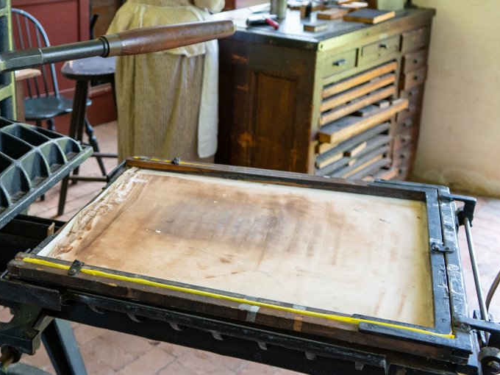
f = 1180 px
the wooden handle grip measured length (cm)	30
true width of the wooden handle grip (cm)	5
